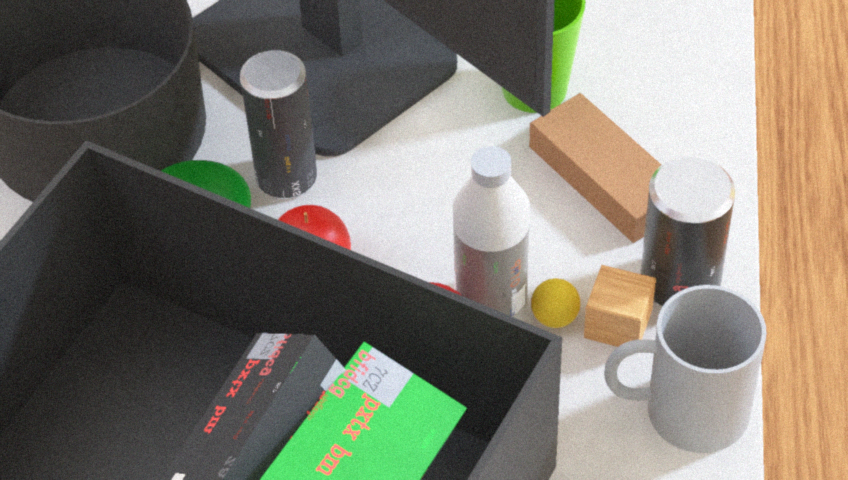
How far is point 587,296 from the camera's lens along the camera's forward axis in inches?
59.95

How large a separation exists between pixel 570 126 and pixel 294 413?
0.462 m

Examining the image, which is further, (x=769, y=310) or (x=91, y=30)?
(x=769, y=310)

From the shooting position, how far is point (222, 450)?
1.220 metres

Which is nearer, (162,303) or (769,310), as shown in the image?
(162,303)

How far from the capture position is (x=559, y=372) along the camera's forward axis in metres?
1.320

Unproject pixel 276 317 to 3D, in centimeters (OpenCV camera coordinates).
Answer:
(-11.5, 6.0, 145.8)

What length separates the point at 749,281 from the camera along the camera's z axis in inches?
60.13

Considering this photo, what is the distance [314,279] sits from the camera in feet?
4.552

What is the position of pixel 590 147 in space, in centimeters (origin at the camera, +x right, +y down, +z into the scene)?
(14.1, -7.8, 157.9)

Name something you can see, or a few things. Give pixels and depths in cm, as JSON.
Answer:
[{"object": "box", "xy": [597, 161], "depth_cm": 156.9}, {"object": "bottle", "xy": [492, 235], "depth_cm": 140.7}]

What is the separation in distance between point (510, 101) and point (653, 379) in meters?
0.346

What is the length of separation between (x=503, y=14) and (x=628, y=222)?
0.228 m

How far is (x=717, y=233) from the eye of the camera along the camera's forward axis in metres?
1.436

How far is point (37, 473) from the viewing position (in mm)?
1430

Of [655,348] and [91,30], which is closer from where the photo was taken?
[655,348]

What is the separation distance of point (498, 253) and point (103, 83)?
0.456 meters

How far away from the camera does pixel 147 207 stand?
1433mm
